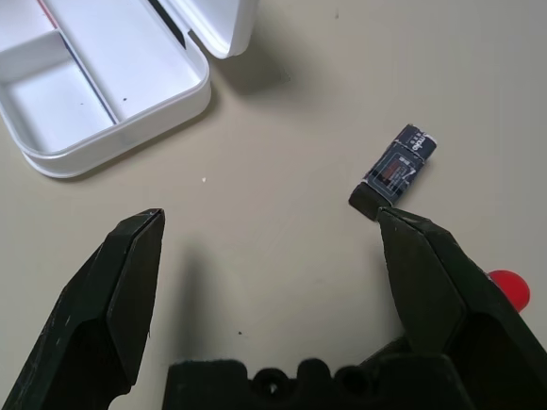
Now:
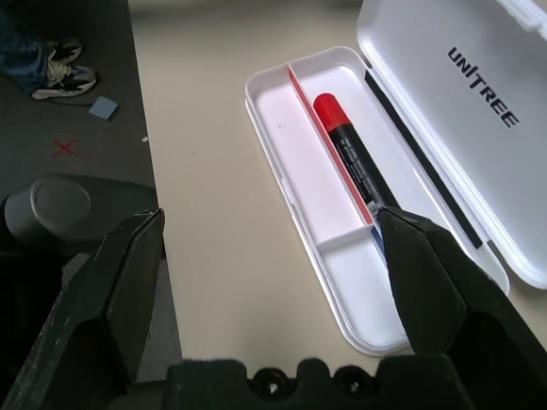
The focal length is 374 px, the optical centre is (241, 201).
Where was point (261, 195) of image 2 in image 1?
out of view
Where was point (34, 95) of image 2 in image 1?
out of view
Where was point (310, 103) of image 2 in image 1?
out of view
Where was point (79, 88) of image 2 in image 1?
out of view
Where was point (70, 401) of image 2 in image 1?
on the gripper
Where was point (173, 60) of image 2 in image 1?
out of view
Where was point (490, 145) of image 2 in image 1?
out of view
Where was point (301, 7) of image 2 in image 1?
out of view
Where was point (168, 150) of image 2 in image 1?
out of view
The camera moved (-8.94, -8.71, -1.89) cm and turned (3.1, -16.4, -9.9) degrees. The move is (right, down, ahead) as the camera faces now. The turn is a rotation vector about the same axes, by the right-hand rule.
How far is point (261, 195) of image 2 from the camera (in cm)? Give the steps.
Match in image 1: out of view, so can't triangulate
Depth by eye: about 23.8 cm
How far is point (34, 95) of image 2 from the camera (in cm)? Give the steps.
Match in image 1: out of view, so can't triangulate
Depth by eye: about 133.2 cm
